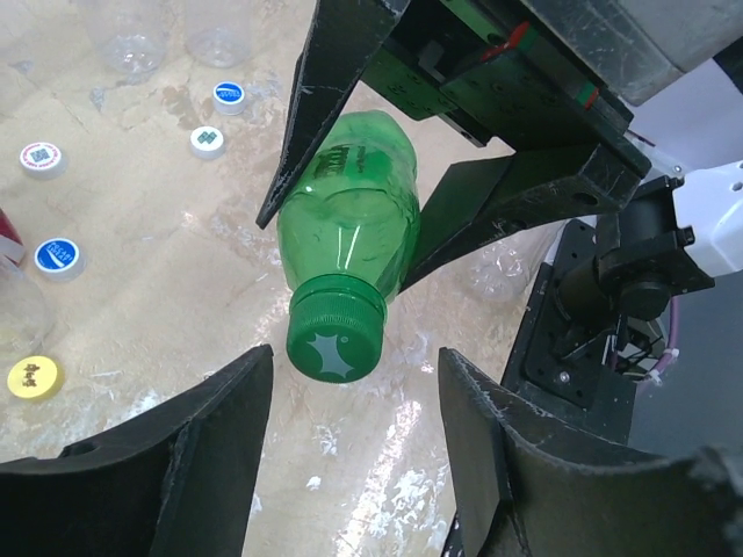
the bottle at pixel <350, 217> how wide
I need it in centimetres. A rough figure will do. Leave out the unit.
5
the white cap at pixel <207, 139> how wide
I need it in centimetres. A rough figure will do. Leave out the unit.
3
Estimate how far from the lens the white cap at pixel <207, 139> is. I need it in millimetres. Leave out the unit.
417
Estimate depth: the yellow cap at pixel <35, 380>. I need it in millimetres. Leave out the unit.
301
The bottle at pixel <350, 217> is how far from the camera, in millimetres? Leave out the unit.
163
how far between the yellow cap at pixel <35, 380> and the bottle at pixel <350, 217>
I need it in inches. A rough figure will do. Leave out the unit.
11
